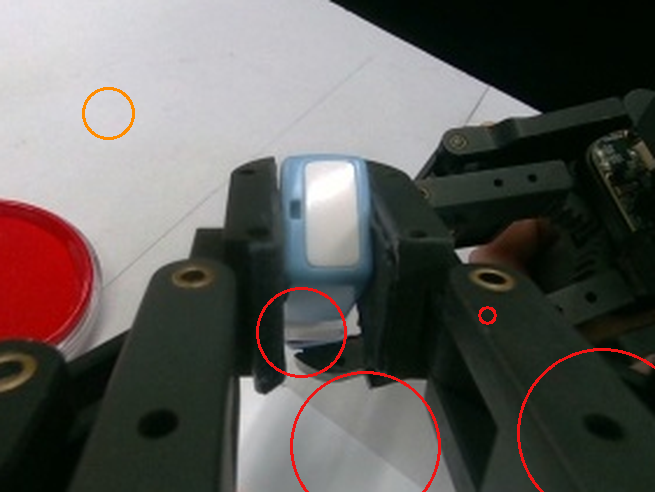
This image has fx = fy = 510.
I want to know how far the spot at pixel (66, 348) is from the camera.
Approximately 17.1 cm.

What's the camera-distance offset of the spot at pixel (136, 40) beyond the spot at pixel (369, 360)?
Just about 22.1 cm.

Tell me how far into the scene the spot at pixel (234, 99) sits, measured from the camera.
It's roughly 31.7 cm from the lens.

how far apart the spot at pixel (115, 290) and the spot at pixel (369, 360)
Best guess: 14.1 cm.

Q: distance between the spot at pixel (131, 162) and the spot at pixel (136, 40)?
I get 11.7 cm.

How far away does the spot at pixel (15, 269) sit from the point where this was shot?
Roughly 17.8 cm.

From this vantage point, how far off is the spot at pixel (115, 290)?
Close to 20.2 cm.

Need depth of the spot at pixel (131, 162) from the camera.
It's roughly 25.1 cm from the lens.

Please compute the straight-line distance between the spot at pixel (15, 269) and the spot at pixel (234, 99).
It comes to 18.1 cm.

